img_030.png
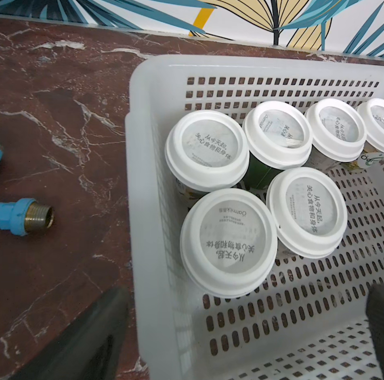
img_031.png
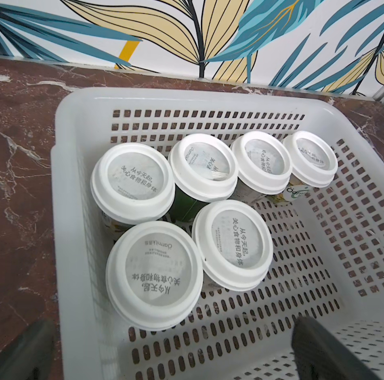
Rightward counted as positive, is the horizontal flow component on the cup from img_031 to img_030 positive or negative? positive
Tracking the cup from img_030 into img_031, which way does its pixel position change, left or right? left
